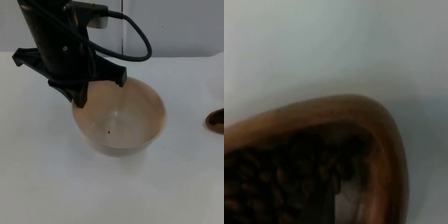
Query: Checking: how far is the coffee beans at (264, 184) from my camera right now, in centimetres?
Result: 13.4
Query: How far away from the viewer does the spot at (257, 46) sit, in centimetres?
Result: 13.7
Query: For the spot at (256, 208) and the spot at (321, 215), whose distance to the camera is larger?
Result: spot at (256, 208)
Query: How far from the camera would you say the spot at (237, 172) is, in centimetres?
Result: 13.2
